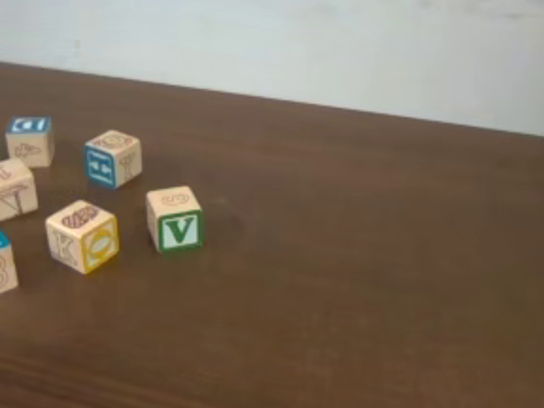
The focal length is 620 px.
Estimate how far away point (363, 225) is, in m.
0.444
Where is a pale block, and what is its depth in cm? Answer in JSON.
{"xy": [84, 227], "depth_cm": 37.1}
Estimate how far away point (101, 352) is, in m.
0.323
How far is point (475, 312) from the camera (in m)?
0.371
